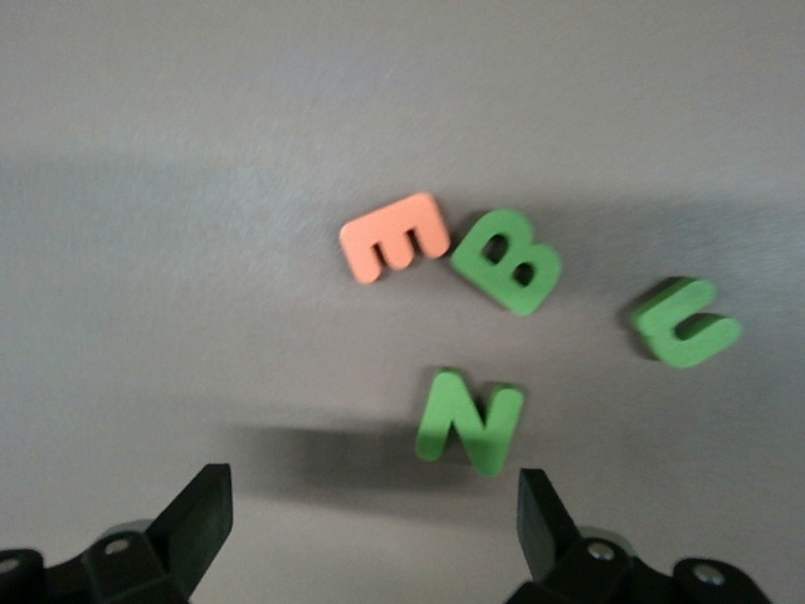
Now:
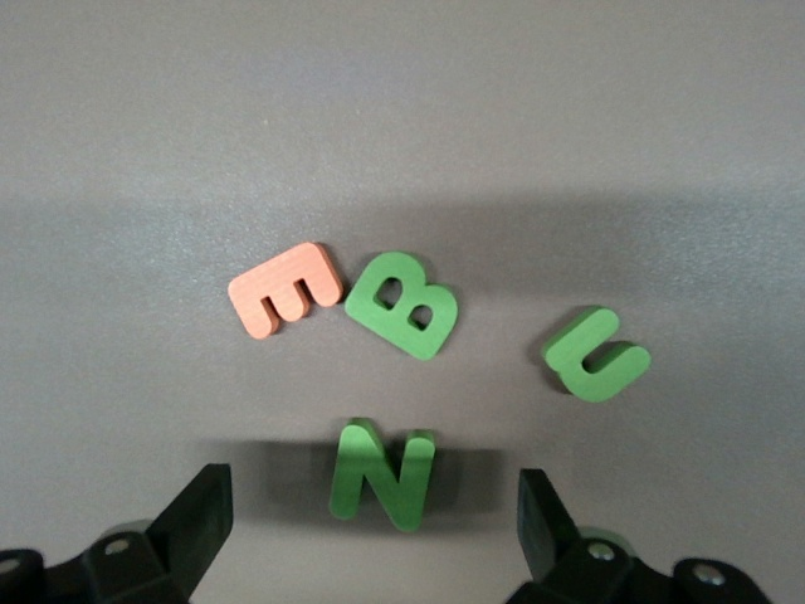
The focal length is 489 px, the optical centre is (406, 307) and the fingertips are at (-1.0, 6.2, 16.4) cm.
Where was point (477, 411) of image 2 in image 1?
[564, 369]
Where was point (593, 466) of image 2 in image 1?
[667, 430]
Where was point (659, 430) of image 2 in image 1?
[737, 401]
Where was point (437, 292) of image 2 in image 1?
[541, 252]
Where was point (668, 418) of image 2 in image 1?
[746, 390]
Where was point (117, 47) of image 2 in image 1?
out of view
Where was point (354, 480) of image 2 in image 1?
[442, 424]
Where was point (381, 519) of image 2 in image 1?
[461, 464]
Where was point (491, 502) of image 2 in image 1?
[570, 454]
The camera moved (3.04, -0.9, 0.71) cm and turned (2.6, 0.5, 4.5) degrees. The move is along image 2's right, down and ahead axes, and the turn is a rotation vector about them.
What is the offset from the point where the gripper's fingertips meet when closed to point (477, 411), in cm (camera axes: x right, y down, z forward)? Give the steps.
Match in image 1: (564, 369)
Lens distortion: small
With the camera's turn undone = (564, 369) rotated by (-2.6, -0.5, -4.5) degrees = (566, 379)
Disparity in x = 566 − 477 = 89 px
Pixels from centre = 566 − 406 = 160 px
Depth = (focal length × move right − pixels from centre × move ahead) ÷ disparity = (489 × 3.04 − 160 × 0.71) ÷ 89 = (1486.56 − 113.6) ÷ 89 = 1372.96 ÷ 89 = 15.4 cm
Right of the camera = (x − centre x) × depth ÷ focal length = (477 − 406) × 15.4 ÷ 489 = 2.2 cm
Down from the camera = (y − centre y) × depth ÷ focal length = (411 − 307) × 15.4 ÷ 489 = 3.3 cm
From the fingertips = (right, down, depth) − fingertips = (2.2, 3.3, 15.4) − (-1.0, 6.2, 16.4) = (3.2, -2.9, -1.0) cm
Between the fingers? no
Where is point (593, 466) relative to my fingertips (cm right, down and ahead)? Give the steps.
Match in image 1: (667, 430)
Lens distortion: small
With the camera's turn undone = (667, 430) rotated by (-2.6, -0.5, -4.5) degrees = (674, 432)
Disparity in x = 674 − 593 = 81 px
Pixels from centre = 674 − 406 = 268 px
Depth = (focal length × move right − pixels from centre × move ahead) ÷ disparity = (489 × 3.04 − 268 × 0.71) ÷ 81 = (1486.56 − 190.28) ÷ 81 = 1296.28 ÷ 81 = 16.0 cm
Right of the camera = (x − centre x) × depth ÷ focal length = (593 − 406) × 16.0 ÷ 489 = 6.1 cm
Down from the camera = (y − centre y) × depth ÷ focal length = (466 − 307) × 16.0 ÷ 489 = 5.2 cm
From the fingertips = (right, down, depth) − fingertips = (6.1, 5.2, 16.0) − (-1.0, 6.2, 16.4) = (7.1, -1.0, -0.4) cm
Between the fingers? no
